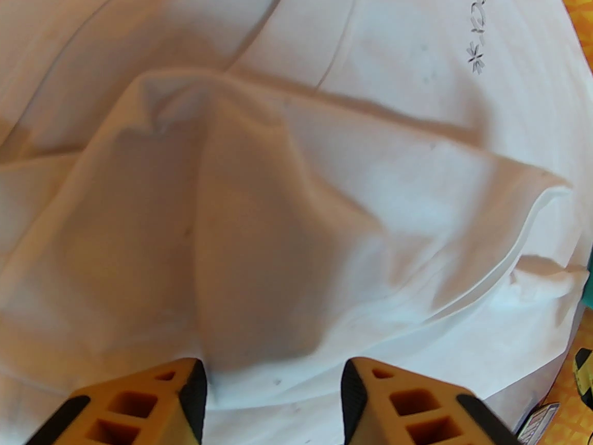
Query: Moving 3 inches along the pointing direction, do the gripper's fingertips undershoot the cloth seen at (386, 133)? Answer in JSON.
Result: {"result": false}
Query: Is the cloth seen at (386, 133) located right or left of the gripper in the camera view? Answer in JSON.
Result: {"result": "right"}
